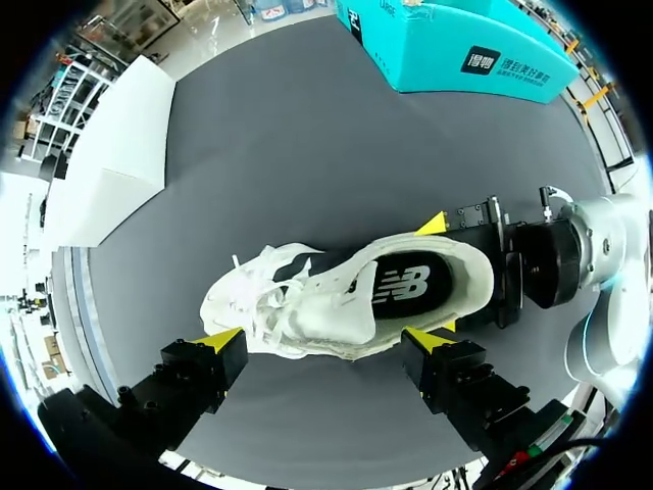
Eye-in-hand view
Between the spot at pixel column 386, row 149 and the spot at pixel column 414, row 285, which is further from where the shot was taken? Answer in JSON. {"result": "spot at pixel column 386, row 149"}
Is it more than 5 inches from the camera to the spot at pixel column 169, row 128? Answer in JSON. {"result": true}
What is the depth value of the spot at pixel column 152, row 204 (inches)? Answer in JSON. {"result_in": 11.4}
